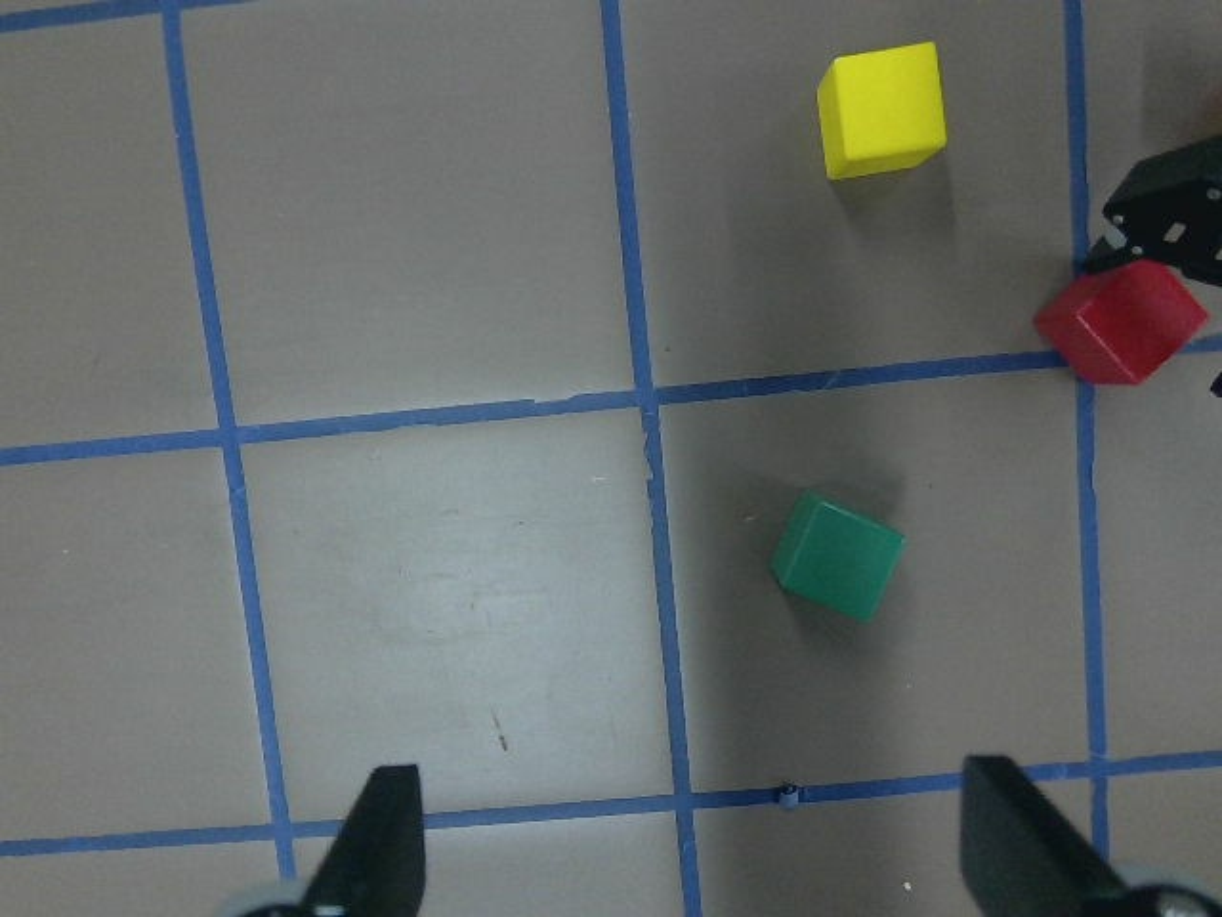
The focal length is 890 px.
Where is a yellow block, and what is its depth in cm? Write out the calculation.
Pixel: (881, 96)
Endpoints: (819, 119), (942, 102)
Apparent size = sqrt((942 - 819)^2 + (119 - 102)^2) = 124 px
Physical size: about 6.1 cm
Depth = focal length * physical size / apparent size = 890 * 6.1 / 124 = 43.8 cm
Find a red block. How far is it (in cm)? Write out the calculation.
Pixel: (1117, 323)
Endpoints: (1084, 277), (1160, 363)
Apparent size = sqrt((1160 - 1084)^2 + (363 - 277)^2) = 115 px
Physical size: about 5.8 cm
Depth = focal length * physical size / apparent size = 890 * 5.8 / 115 = 44.9 cm
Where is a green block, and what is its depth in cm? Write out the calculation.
Pixel: (837, 554)
Endpoints: (816, 601), (855, 513)
Apparent size = sqrt((855 - 816)^2 + (601 - 513)^2) = 96 px
Physical size: about 4.9 cm
Depth = focal length * physical size / apparent size = 890 * 4.9 / 96 = 45.4 cm
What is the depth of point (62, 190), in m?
0.493
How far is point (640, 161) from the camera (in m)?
0.481
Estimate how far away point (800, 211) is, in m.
0.482
